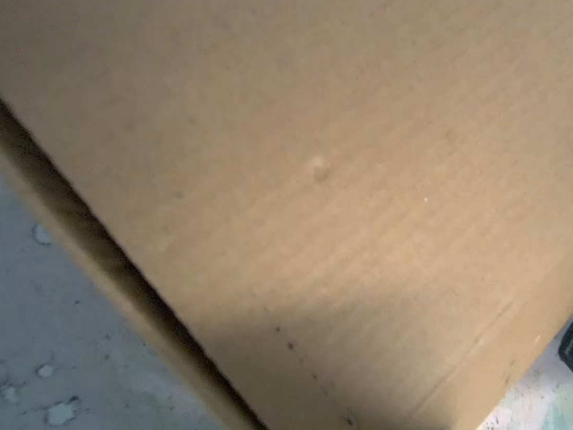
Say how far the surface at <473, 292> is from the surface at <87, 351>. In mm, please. 110mm
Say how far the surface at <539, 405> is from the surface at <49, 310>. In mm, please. 208mm
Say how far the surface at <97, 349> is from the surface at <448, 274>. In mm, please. 102mm
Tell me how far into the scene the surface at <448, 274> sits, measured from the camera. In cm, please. 7.7cm
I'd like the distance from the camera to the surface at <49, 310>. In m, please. 0.109m
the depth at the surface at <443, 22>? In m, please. 0.082m
